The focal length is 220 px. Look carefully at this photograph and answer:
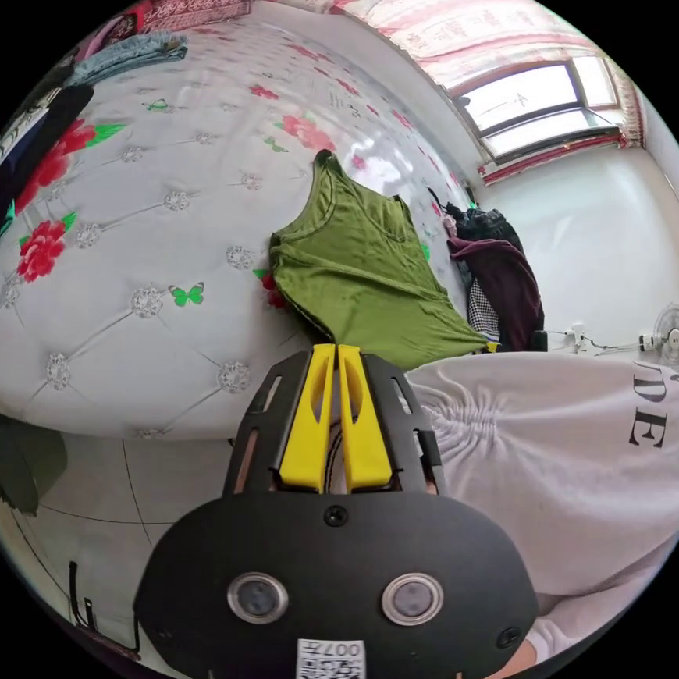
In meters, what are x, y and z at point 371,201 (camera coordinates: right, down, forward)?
(0.069, -0.305, 0.429)

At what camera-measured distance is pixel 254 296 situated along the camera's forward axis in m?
0.259

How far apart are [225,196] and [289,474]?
34.0 cm

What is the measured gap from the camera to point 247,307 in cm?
25.1

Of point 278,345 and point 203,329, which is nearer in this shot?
point 203,329

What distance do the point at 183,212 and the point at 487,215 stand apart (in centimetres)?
112.1

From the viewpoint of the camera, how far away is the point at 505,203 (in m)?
1.682

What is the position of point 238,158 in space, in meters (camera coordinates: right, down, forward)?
(-0.165, -0.297, 0.264)

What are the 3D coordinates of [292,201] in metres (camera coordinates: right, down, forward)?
(-0.079, -0.230, 0.322)

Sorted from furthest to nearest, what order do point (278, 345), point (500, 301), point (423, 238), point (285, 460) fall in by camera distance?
point (500, 301) > point (423, 238) > point (278, 345) > point (285, 460)

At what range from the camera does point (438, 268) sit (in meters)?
0.647

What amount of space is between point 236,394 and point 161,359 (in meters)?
0.089

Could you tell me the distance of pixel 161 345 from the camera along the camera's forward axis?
179 millimetres

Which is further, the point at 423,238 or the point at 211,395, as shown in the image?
the point at 423,238

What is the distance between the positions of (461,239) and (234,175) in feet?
3.010

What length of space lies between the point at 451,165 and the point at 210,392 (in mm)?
2629

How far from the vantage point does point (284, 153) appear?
328 mm

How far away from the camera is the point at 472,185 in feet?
6.143

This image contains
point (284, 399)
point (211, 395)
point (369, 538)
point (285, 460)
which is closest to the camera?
point (369, 538)

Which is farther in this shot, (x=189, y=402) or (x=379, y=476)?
(x=189, y=402)

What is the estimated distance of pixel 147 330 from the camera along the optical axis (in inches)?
6.76

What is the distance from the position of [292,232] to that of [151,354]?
0.249 m

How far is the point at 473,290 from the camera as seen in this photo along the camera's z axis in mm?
784
